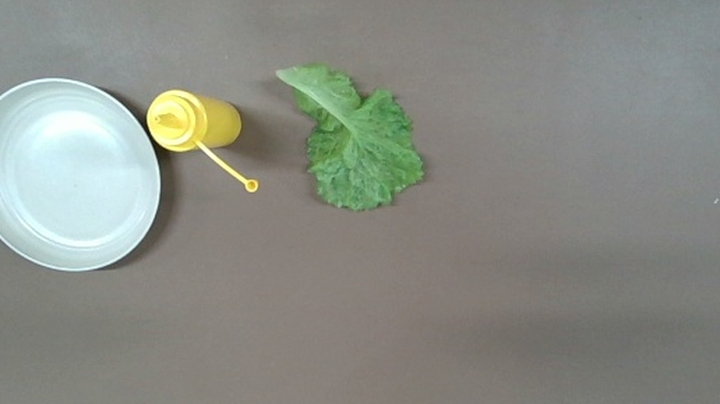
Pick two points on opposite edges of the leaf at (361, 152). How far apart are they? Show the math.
Actual size ≈ 14.3 cm
Endpoints: (334, 70), (379, 204)
Size in the image = √((379 - 334)² + (204 - 70)²) = 141 px
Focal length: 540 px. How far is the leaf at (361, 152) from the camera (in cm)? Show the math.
Distance from the camera = focal length · actual size / size in the image = 540 · 14.3 / 141 = 54.8 cm
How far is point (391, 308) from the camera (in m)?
0.596
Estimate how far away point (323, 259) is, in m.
0.587
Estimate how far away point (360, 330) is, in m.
0.603
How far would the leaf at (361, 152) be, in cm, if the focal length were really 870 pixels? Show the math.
Distance from the camera = focal length · actual size / size in the image = 870 · 14.3 / 141 = 88.2 cm
